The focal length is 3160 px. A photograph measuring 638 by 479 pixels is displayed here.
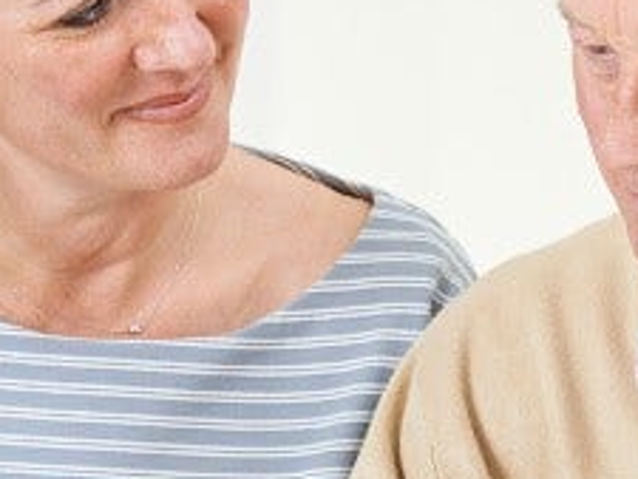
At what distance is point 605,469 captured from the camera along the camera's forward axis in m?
1.92

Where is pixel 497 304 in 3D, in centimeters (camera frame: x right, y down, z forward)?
(11, 4, 202)

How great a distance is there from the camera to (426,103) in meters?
4.05

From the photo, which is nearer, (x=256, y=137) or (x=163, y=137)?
(x=163, y=137)

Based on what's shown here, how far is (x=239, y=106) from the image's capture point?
14.0 feet

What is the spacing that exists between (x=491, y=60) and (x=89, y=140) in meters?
1.83

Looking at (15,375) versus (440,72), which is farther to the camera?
(440,72)

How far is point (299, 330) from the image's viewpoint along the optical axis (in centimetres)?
224

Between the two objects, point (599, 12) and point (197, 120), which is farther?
point (197, 120)

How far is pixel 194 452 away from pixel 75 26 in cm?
32

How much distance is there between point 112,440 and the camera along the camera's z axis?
223 cm

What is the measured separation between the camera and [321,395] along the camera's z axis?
222cm

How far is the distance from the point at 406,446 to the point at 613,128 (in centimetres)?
37

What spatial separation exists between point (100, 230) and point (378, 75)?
6.13ft

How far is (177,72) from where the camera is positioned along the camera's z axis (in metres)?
2.14

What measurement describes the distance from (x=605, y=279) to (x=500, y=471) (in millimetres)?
139

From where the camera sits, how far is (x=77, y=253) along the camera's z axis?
230cm

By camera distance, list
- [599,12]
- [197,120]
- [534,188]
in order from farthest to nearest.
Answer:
[534,188], [197,120], [599,12]

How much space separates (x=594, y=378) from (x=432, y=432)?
12 cm

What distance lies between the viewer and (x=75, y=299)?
2.31 meters

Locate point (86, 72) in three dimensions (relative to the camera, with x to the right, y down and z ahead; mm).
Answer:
(-157, -113, 2136)

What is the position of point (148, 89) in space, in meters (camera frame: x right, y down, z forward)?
(-0.12, -0.10, 2.15)

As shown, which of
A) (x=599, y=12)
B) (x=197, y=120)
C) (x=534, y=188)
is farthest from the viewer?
(x=534, y=188)
